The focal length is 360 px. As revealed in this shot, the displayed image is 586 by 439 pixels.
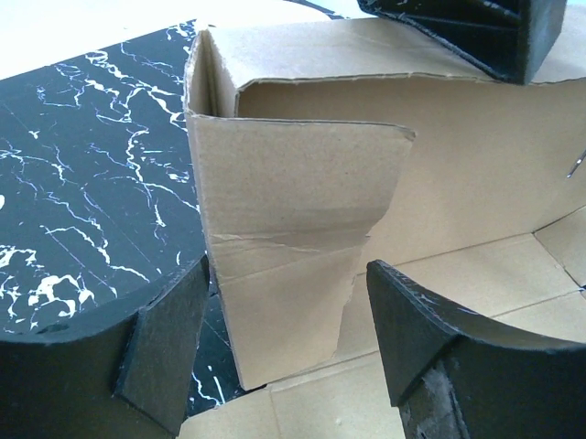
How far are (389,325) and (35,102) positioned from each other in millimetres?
460

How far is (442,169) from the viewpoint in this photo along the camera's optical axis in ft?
0.629

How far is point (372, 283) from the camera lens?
0.133 meters

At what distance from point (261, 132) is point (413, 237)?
0.187m

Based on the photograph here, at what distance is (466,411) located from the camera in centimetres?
6.9

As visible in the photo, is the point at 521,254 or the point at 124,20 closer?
the point at 521,254

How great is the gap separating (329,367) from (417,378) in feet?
0.482

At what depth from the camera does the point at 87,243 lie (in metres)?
0.280

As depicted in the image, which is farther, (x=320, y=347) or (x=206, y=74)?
(x=320, y=347)

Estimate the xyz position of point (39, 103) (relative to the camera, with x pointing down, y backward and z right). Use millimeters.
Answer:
(-134, -396, -286)

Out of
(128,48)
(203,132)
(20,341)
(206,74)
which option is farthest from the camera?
(128,48)

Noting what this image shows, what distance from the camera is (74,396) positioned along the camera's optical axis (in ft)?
0.193

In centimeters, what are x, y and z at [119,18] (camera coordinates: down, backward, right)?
(-30.9, -53.4, -26.4)

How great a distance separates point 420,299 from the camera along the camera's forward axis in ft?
0.321

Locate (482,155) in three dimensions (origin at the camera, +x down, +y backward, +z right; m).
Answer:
(-0.037, -0.194, 0.103)

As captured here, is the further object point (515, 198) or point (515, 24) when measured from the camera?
point (515, 198)

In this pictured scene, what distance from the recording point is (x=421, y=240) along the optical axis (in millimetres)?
261

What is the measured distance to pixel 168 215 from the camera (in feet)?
0.996

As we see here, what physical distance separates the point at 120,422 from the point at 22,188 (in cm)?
32.4

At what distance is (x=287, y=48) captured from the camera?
0.113 m

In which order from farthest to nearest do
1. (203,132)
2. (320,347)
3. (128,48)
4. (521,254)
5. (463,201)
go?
(128,48) → (521,254) → (463,201) → (320,347) → (203,132)

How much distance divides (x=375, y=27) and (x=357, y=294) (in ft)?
0.595

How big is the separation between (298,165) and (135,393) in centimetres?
6.9
